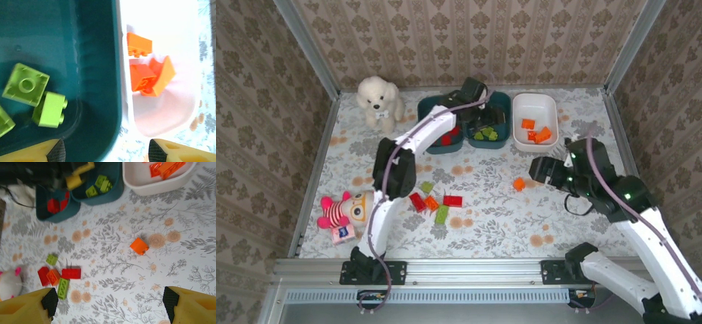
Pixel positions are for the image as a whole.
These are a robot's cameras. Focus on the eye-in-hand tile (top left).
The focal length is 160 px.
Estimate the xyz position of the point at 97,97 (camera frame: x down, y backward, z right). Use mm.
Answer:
(19, -188, -13)

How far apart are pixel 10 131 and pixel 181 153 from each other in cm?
16.2

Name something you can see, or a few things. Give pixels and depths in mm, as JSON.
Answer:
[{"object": "white tub", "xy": [164, 116], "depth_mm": 269}]

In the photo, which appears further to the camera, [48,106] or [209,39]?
[209,39]

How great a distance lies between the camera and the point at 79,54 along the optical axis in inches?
8.00

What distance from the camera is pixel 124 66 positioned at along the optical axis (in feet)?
0.554

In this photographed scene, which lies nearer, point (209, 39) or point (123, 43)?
point (123, 43)

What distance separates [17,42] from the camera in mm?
165

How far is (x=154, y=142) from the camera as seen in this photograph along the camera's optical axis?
0.273ft

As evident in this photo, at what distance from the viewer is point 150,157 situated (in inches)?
3.57

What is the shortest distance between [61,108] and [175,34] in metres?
0.239

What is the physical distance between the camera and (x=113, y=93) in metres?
0.168

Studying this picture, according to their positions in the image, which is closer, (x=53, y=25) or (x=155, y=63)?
(x=53, y=25)

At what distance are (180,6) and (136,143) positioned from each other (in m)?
0.245

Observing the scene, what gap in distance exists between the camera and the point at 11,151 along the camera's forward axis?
159 mm

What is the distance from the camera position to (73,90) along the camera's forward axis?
202 mm

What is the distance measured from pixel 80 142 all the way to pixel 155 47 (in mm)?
215

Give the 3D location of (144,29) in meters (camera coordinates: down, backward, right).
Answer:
(-0.089, -0.283, 0.063)
